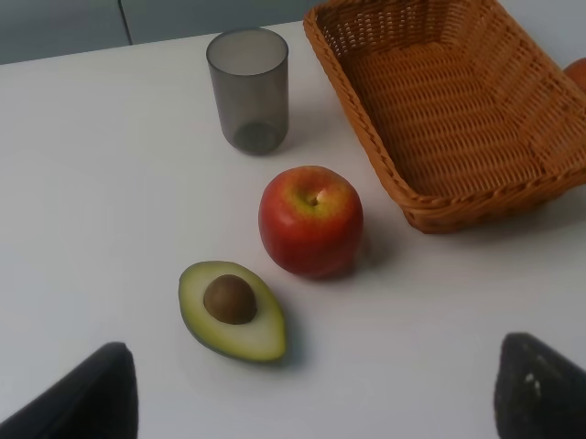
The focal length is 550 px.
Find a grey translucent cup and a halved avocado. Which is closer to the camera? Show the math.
Grey translucent cup: at (247, 58), depth ≈ 46.9 cm
Halved avocado: at (249, 329), depth ≈ 36.1 cm
Depths: 36.1 < 46.9
Closer: halved avocado
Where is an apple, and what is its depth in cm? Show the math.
Pixel: (309, 212)
Edge pixels: (310, 165), (310, 277)
Span in pixels = 277 - 165 = 112 px
Physical span ≈ 8.2 cm
Distance from the camera = focal length × physical span / span in pixels = 550 × 8.2 / 112 = 40.3 cm
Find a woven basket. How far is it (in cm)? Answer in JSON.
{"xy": [469, 121], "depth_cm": 51.8}
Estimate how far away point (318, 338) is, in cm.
39.4
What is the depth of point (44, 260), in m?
0.436
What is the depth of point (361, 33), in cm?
57.9
